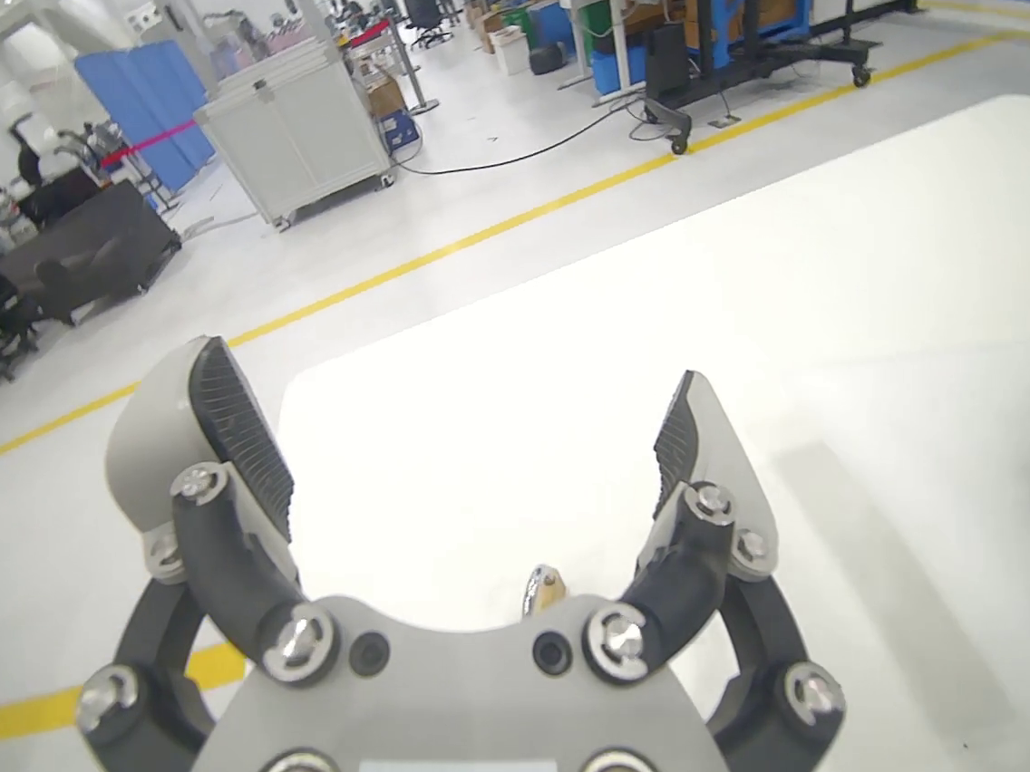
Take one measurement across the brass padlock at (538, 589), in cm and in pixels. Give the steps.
Actual size: about 2.7 cm
Opposite edges: (523, 600), (560, 575)
Size in the image = sqrt((560 - 523)^2 + (600 - 575)^2) = 45 px
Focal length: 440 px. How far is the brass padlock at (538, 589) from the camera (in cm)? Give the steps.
Depth = focal length * actual size / size in the image = 440 * 2.7 / 45 = 26.4 cm
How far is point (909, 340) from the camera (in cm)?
31.1
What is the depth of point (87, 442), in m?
1.94
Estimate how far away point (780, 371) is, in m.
0.33
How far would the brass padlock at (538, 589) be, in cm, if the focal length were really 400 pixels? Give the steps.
Depth = focal length * actual size / size in the image = 400 * 2.7 / 45 = 24.0 cm
